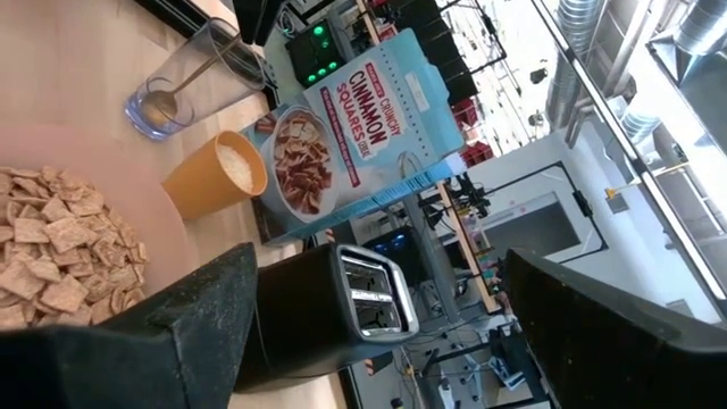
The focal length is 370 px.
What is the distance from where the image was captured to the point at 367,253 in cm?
46.2

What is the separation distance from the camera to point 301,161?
1.755 feet

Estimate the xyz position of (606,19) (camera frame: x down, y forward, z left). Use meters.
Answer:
(-1.839, 3.638, -2.427)

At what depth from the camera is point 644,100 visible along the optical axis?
3.223 m

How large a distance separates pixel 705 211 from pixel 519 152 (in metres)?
1.714

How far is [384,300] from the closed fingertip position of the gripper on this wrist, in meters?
0.375

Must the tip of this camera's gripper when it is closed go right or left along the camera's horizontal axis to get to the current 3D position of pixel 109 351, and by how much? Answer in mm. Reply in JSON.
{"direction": "left", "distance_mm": 39}

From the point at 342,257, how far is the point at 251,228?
184 millimetres

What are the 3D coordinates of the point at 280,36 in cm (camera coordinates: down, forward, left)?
(-162.5, 356.1, 79.4)

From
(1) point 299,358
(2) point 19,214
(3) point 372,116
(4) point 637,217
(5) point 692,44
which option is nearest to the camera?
(2) point 19,214

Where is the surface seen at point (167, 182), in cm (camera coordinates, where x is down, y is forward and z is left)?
(-2.5, 40.2, 21.3)

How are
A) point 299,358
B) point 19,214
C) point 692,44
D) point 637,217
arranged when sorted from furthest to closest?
point 637,217
point 692,44
point 299,358
point 19,214

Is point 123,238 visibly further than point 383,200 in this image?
No

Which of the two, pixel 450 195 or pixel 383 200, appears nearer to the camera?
pixel 383 200

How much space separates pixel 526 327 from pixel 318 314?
0.292 m

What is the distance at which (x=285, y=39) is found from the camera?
361.3 centimetres

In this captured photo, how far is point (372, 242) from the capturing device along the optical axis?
314.2 centimetres

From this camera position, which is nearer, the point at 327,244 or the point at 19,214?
the point at 19,214

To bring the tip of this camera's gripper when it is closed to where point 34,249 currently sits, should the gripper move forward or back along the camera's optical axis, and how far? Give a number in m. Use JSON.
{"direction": "forward", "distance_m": 0.118}

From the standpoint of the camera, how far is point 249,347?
389mm

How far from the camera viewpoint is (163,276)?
31.6cm

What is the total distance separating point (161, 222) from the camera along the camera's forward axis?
32.8 cm

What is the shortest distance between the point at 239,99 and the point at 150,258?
195 mm

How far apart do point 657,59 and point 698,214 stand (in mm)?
1483

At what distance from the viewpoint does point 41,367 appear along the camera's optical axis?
33 mm

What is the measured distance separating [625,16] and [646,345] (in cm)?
442.2

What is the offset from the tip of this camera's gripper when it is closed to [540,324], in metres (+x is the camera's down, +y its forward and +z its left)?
(0.012, -0.015, -0.035)
